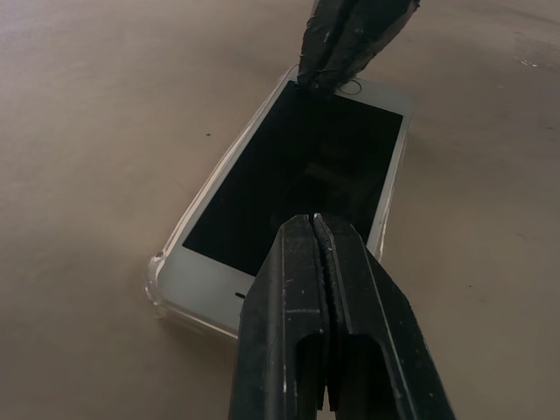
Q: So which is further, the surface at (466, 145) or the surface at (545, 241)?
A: The surface at (466, 145)
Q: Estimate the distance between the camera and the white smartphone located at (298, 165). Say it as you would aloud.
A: Thirteen centimetres
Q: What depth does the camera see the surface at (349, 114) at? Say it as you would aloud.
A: Fourteen centimetres
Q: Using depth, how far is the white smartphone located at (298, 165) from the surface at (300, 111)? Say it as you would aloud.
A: Three centimetres
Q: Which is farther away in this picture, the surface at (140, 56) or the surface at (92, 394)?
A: The surface at (140, 56)
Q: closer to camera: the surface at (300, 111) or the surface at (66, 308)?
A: The surface at (66, 308)
